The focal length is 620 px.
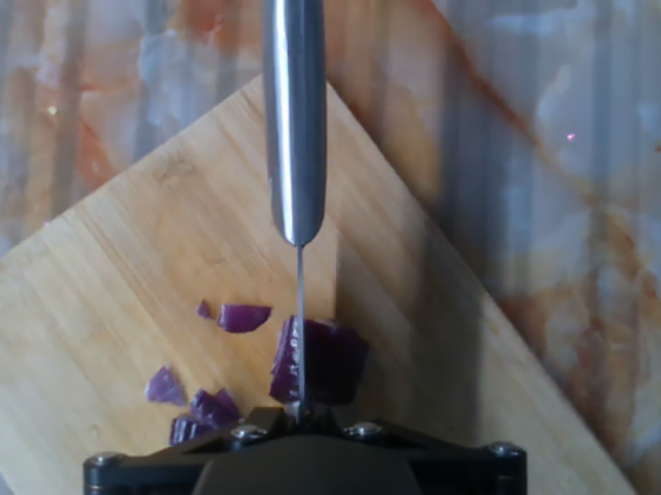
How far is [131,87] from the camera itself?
0.324 metres

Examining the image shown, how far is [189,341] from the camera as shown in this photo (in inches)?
11.72

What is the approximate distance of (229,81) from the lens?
326mm

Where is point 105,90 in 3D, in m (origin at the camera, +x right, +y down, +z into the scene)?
(-0.118, -0.082, 0.323)

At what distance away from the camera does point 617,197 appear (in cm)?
33.2

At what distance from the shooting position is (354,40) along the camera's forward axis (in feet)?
1.088

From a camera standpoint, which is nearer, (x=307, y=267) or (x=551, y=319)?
(x=307, y=267)

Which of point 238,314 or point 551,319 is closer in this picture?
point 238,314

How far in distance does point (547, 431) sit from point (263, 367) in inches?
5.52

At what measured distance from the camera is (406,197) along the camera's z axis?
1.015ft

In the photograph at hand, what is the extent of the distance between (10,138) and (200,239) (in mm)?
116

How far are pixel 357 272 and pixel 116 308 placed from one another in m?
0.117

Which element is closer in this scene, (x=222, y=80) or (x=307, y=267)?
(x=307, y=267)

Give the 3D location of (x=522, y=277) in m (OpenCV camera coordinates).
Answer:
(0.100, 0.015, 0.326)

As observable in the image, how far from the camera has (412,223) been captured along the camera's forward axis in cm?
30.8

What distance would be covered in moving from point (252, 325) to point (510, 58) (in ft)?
0.643

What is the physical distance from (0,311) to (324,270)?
6.11 inches

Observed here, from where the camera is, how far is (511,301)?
1.066ft

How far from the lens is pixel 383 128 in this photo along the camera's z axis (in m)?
0.329

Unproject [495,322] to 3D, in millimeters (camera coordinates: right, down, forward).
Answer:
(81, 37, 307)

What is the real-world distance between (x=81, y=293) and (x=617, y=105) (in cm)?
29.2
